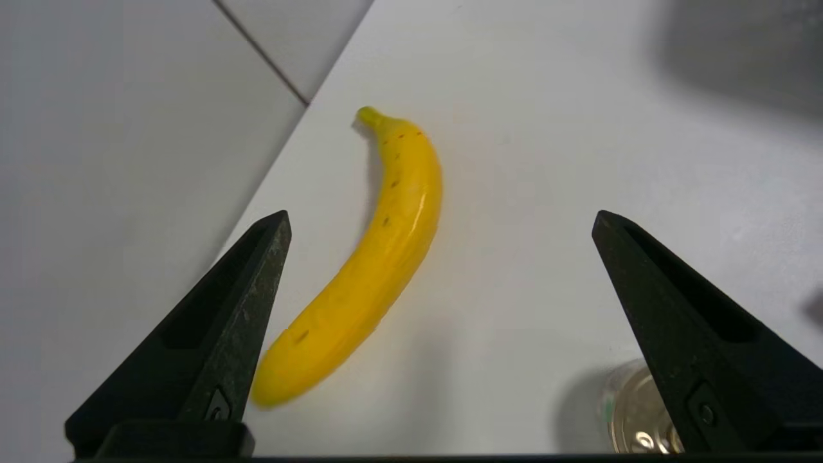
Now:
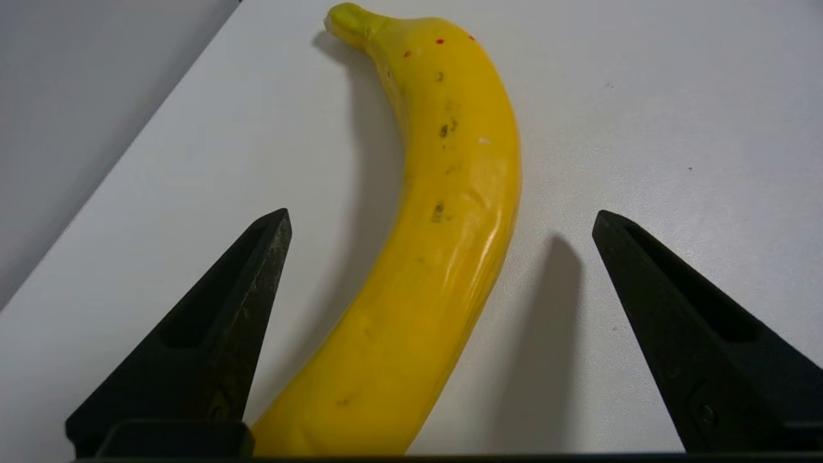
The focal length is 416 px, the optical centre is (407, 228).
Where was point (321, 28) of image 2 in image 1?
[354, 119]
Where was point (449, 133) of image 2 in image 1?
[395, 185]
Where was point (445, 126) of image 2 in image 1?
[394, 182]
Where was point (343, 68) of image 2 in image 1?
[367, 140]
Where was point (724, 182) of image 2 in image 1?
[583, 193]
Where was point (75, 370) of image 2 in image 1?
hidden
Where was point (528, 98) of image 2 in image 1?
[469, 148]
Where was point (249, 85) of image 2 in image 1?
[314, 151]
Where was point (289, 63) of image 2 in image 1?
[335, 138]
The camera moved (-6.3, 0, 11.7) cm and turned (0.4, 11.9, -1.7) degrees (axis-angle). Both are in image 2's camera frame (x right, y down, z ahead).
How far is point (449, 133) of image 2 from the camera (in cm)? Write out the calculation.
Match in image 1: (395, 185)
Lens distortion: small
Without the rotation = (395, 185) rotated by (-0.4, -11.9, 1.7) degrees = (308, 185)
Shift in x = 308 - 449 = -141 px
Pixels from centre = 308 - 407 = -99 px
Depth = (focal length * move right - pixels from centre * move ahead) / shift = (416 * (-6.3) - (-99) * 11.7) / (-141) = (-2620.8 - (-1158.3)) / (-141) = -1462.5 / (-141) = 10.4 cm
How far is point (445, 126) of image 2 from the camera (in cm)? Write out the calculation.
Match in image 1: (394, 182)
Lens distortion: small
Without the rotation = (394, 182) rotated by (-0.4, -11.9, 1.7) degrees = (307, 182)
Shift in x = 307 - 445 = -138 px
Pixels from centre = 307 - 407 = -100 px
Depth = (focal length * move right - pixels from centre * move ahead) / shift = (416 * (-6.3) - (-100) * 11.7) / (-138) = (-2620.8 - (-1170)) / (-138) = -1450.8 / (-138) = 10.5 cm
